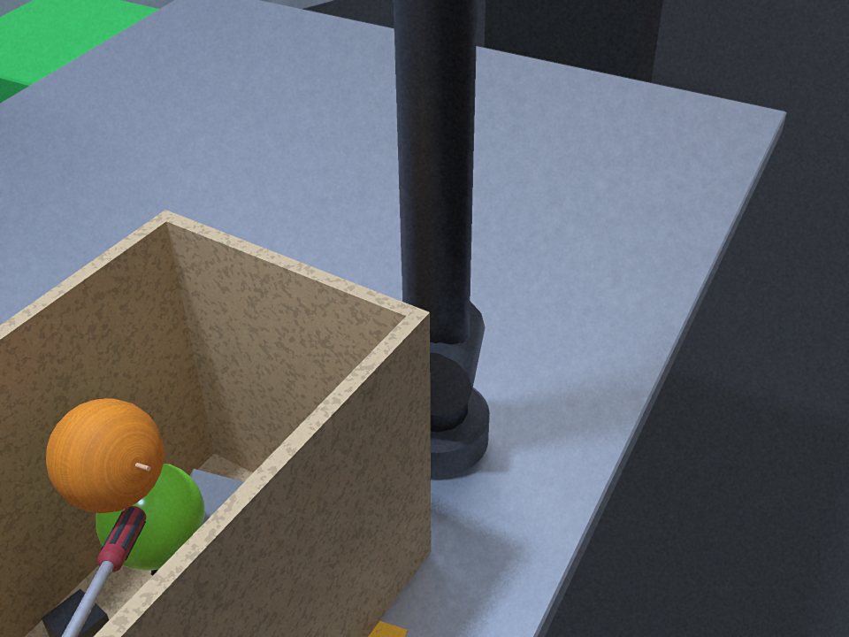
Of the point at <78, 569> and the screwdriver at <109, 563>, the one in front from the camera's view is the screwdriver at <109, 563>.
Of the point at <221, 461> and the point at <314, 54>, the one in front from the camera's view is the point at <221, 461>.
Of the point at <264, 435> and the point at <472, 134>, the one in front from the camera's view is the point at <472, 134>.
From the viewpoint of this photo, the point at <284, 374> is 0.674 meters away.
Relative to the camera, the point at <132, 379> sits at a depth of 0.671 meters.
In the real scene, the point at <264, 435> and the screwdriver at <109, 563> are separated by 0.210 meters, point to point.
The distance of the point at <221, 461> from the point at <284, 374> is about 0.144 meters.
